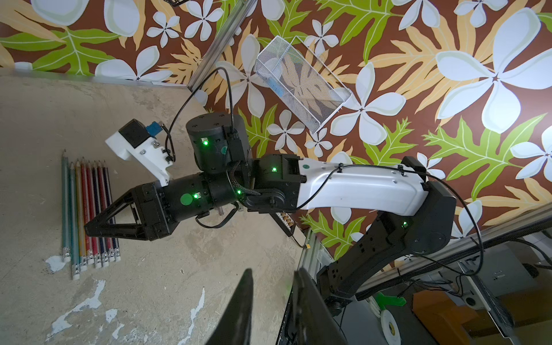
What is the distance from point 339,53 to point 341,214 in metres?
0.521

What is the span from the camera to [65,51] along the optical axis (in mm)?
414

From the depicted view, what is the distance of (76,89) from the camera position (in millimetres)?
421

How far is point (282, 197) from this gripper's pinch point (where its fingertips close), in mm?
165

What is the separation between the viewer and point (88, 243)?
293 mm

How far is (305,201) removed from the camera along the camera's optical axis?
271mm

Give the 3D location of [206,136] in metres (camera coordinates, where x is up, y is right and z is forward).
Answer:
(0.037, -0.080, 0.227)

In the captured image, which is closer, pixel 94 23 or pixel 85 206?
pixel 85 206

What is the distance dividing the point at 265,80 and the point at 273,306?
1.908ft

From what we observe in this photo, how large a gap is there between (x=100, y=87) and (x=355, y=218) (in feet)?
2.790

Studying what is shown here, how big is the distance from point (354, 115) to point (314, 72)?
0.188m

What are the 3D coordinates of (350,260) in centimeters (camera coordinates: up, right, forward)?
(-18.0, 16.4, 41.5)

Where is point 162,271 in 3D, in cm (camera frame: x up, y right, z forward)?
(-16.9, -20.1, 34.6)

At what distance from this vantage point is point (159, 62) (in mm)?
610

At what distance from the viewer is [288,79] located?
677 millimetres

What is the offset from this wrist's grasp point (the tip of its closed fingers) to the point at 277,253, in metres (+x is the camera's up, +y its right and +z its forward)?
(-0.186, 0.008, 0.493)

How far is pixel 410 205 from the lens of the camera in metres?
0.273

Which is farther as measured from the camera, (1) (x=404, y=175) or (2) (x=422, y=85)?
(2) (x=422, y=85)

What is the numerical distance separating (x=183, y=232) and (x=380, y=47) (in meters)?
0.697

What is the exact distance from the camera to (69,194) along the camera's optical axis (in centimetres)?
31.1

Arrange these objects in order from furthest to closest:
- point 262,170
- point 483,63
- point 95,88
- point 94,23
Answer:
1. point 483,63
2. point 95,88
3. point 94,23
4. point 262,170

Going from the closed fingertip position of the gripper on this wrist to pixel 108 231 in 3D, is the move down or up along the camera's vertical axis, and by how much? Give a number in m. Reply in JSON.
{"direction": "down", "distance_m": 0.022}

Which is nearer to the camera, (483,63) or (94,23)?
(94,23)

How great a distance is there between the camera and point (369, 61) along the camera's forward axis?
0.583 metres

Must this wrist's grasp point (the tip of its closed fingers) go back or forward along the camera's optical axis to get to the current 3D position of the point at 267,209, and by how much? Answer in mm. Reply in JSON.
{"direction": "forward", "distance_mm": 170}

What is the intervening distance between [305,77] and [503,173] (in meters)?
0.626

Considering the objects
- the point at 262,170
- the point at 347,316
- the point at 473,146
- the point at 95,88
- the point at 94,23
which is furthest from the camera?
the point at 347,316
